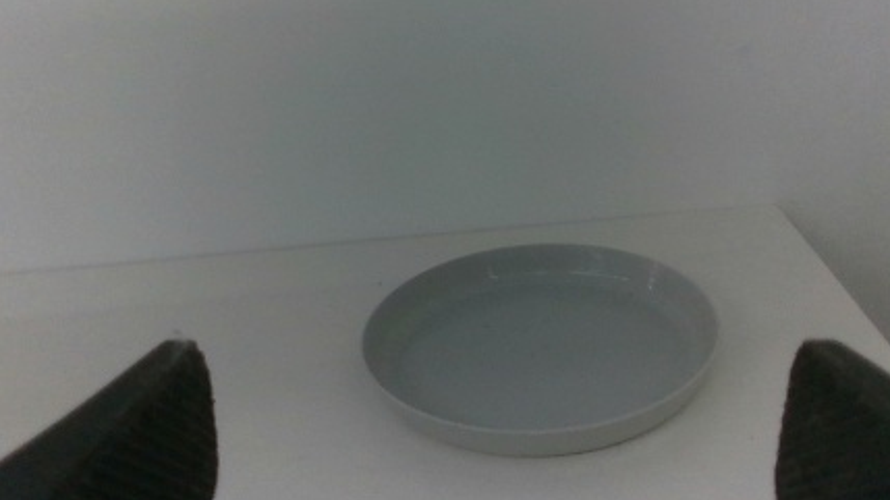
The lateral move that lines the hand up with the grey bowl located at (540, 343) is 4.5 centimetres to the right.
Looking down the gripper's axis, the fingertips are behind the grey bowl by 34.6 centimetres.
